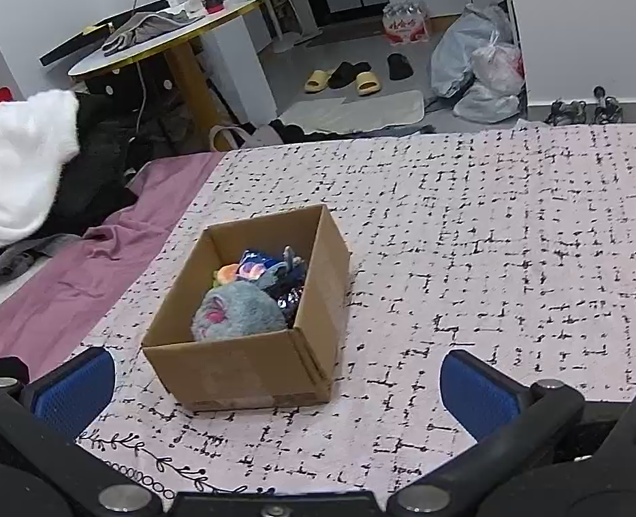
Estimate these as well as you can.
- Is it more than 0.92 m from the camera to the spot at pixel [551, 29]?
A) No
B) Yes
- B
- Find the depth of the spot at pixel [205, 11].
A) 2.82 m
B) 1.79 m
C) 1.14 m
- C
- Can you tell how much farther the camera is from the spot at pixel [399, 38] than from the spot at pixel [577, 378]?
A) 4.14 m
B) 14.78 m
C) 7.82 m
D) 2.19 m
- D
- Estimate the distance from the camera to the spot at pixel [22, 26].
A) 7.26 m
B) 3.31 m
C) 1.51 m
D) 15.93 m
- C
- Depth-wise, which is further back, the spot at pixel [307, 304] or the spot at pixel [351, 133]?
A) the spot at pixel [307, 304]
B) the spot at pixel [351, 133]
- B
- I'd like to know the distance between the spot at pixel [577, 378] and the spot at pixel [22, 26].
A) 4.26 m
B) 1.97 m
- B
